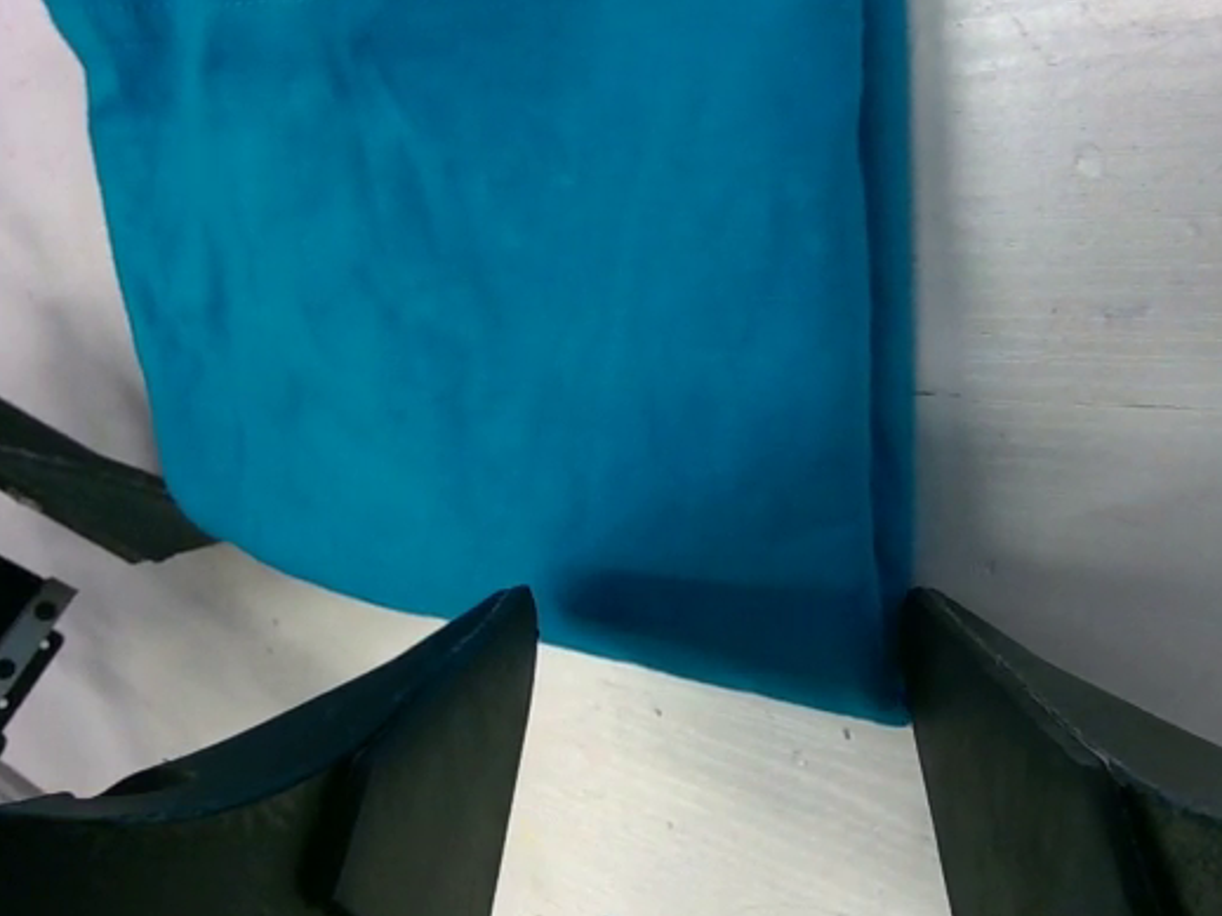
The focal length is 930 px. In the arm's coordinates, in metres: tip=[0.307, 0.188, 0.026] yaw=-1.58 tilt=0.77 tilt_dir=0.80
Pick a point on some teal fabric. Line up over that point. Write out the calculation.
Teal fabric: at (507, 220)
Going straight down, the gripper lands at: (748, 591)
Error right in the picture ≈ -0.049 m
Error up in the picture ≈ 0.058 m
Picture right, in the arm's axes = (cos(yaw), sin(yaw)) = (cos(-1.58), sin(-1.58)) = (-0.009, -1.000)
Picture up, in the arm's axes = (-sin(yaw), cos(yaw)) = (1.000, -0.009)
Move = error right × picture right + error up × picture up = -0.049 × (-0.009, -1.000) + 0.058 × (1.000, -0.009) = (0.058, 0.048) m
Target = tip + move = (0.307, 0.188) + (0.058, 0.048) = (0.365, 0.236) m
Length of the move = √(0.058² + 0.048²) = 0.075 m
Already lined up (within 0.02 m)? 0.075 ≥ 0.02, so no
